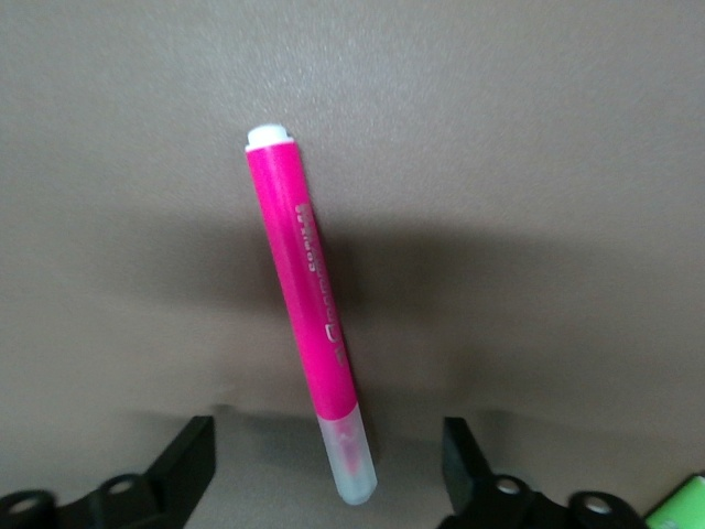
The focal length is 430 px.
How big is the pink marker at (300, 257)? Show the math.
Real size ≈ 13.9 cm
Edges: (265, 125), (365, 502)
Size in pixels = √((365 - 265)² + (502 - 125)²) = 390 px
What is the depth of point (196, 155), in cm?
13.8
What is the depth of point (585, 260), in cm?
14.8
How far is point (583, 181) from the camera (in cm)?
14.2
